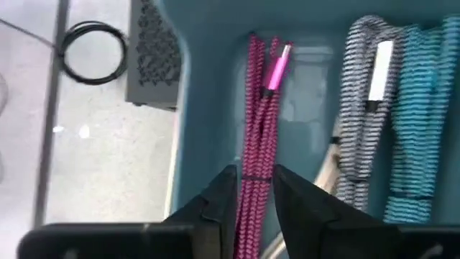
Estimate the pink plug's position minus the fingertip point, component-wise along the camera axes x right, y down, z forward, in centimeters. [1.8, -5.8, 1.7]
